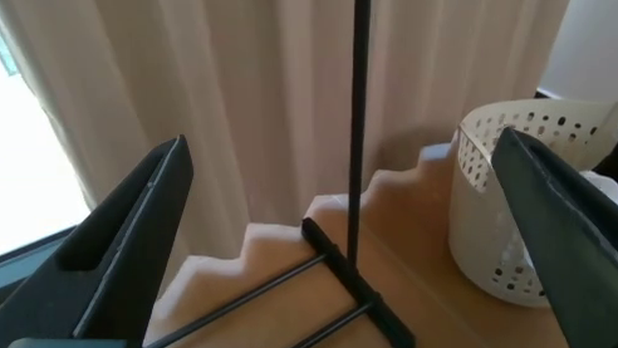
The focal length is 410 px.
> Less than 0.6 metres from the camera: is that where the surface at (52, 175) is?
No
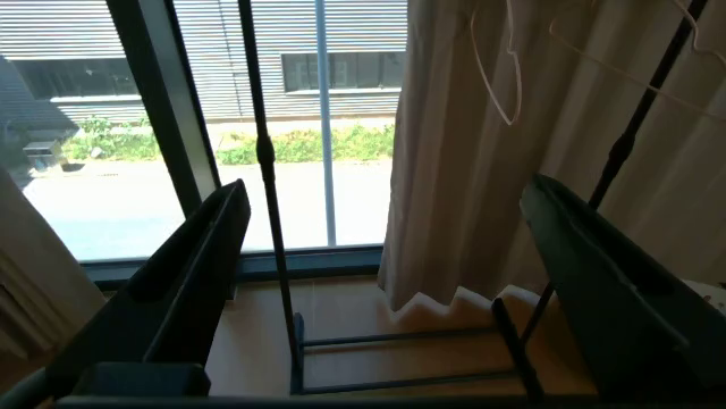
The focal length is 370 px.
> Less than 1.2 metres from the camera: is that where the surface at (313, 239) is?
No
